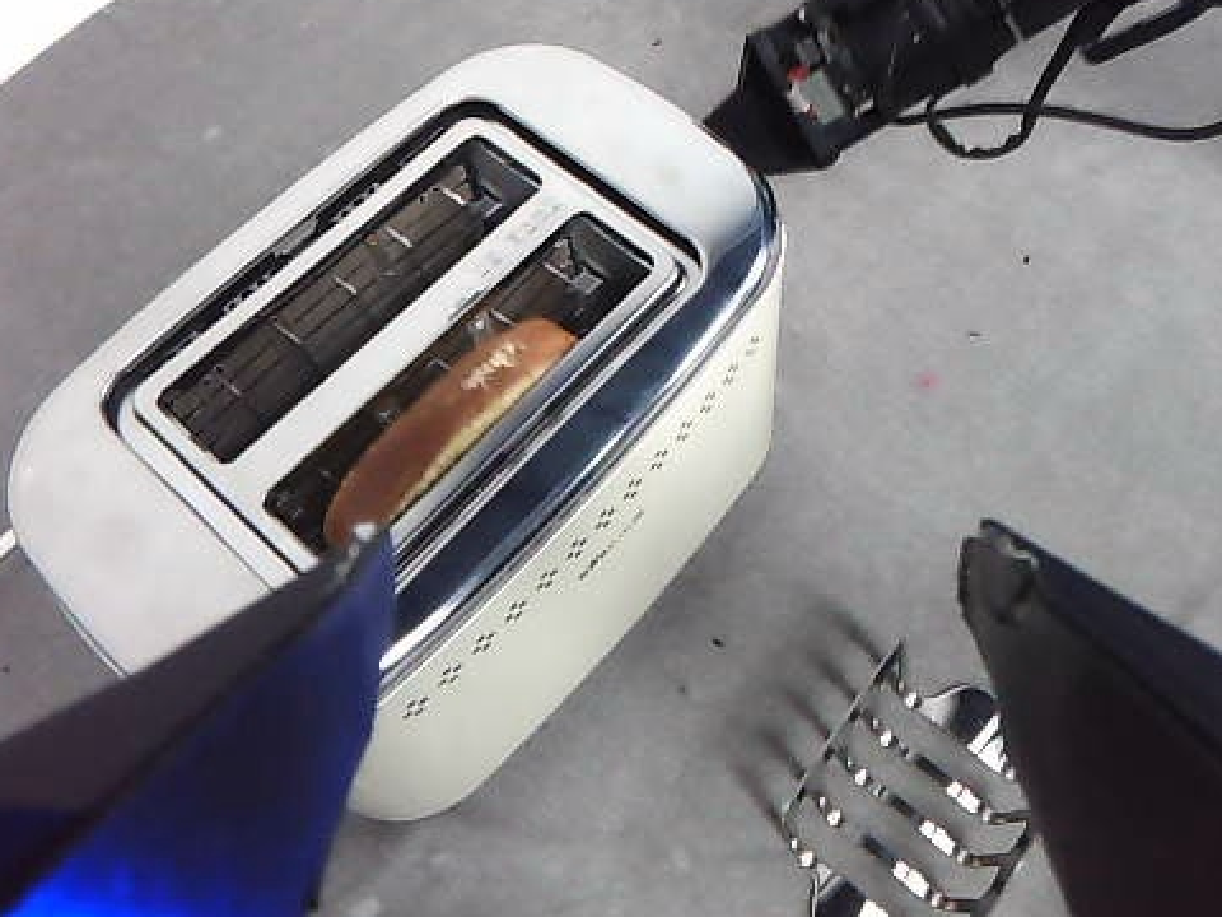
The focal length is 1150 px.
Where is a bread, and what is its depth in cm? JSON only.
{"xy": [469, 398], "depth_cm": 36.5}
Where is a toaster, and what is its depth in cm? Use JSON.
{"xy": [530, 187], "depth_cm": 40.8}
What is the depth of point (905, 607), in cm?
50.2
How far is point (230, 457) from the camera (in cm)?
36.1
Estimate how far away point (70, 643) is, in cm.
51.0
